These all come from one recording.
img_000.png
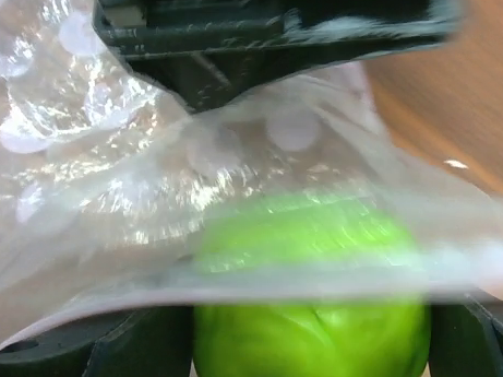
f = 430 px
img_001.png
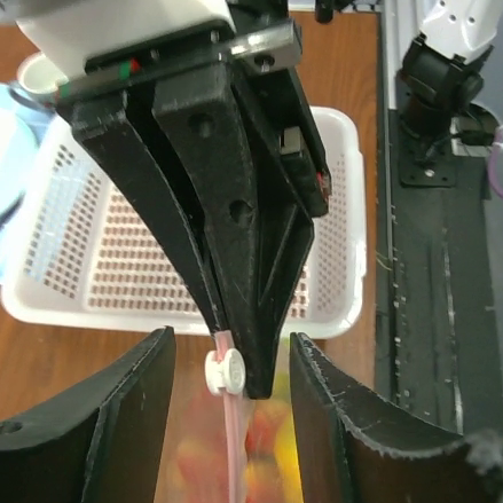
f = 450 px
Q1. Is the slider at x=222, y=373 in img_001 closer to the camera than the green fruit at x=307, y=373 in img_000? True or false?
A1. false

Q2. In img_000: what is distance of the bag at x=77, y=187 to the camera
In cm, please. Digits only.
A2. 19.5

